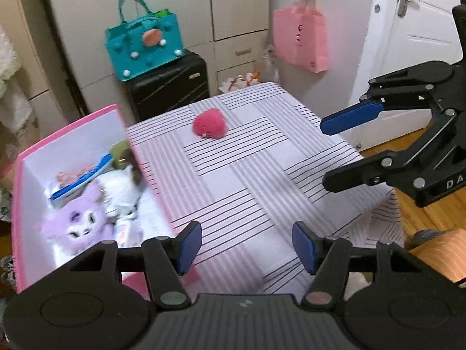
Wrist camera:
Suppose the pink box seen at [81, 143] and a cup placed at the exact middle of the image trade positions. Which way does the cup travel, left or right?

left

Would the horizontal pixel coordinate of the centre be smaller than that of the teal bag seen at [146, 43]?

no

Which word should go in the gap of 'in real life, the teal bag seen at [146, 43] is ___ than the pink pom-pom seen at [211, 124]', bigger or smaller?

bigger

